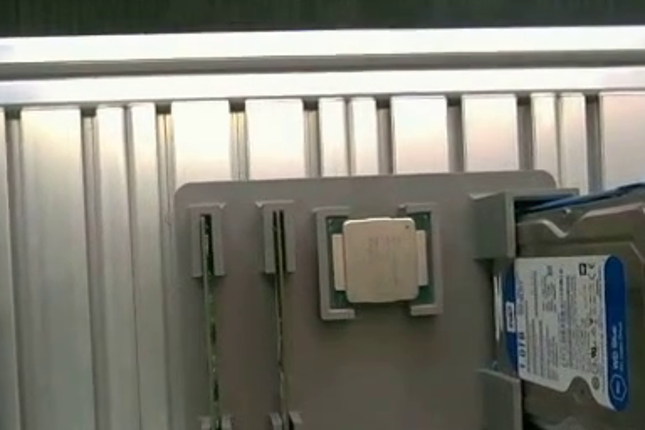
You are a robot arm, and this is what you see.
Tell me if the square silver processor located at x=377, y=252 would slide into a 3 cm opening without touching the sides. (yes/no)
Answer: No.
